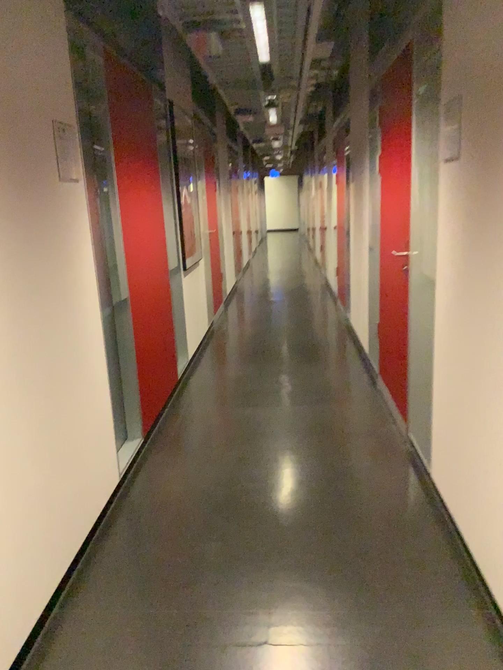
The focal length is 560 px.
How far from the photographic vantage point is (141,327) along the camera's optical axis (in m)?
3.30

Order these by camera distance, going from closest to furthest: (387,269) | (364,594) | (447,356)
1. (364,594)
2. (447,356)
3. (387,269)

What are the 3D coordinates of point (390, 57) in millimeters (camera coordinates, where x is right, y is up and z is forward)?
(758, 1465, 3021)

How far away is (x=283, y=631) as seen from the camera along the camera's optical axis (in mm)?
1833

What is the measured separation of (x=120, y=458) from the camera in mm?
2826

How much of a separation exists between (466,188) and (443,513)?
4.47 feet

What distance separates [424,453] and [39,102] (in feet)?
7.34

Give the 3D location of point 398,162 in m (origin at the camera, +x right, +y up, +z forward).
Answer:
(0.84, 0.94, 3.16)

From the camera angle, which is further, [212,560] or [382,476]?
[382,476]

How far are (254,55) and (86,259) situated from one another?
1.91 m

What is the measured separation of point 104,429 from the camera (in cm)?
256

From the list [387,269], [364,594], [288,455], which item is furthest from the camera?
[387,269]

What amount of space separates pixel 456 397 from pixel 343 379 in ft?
7.11

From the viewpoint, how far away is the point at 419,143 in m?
2.55

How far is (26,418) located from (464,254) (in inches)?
62.4

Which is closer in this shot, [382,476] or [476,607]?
[476,607]

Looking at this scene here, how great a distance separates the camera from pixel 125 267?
315 centimetres

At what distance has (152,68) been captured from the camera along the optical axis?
3.54 m

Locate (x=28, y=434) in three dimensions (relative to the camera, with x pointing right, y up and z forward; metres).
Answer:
(-0.71, -0.34, 1.80)

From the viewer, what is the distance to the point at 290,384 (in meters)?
4.22

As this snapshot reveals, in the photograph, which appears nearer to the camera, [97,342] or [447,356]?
[447,356]

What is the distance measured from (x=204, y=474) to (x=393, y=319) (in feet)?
4.77

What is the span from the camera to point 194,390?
420 centimetres
